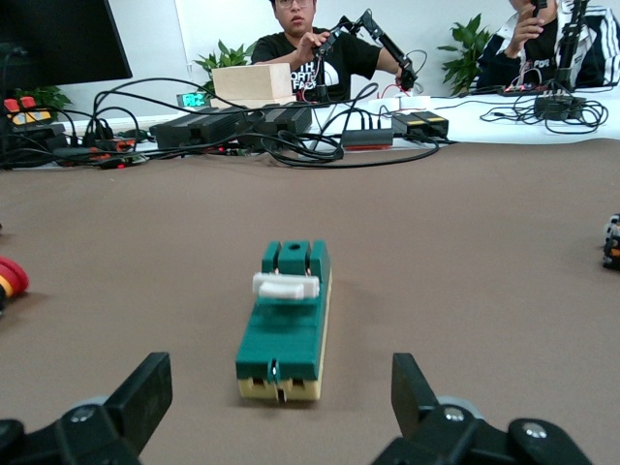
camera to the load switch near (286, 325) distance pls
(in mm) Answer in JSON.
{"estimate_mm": 217}
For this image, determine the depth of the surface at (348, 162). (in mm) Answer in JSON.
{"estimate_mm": 609}
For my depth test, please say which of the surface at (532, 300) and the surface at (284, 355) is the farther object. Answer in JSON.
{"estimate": "surface at (532, 300)"}
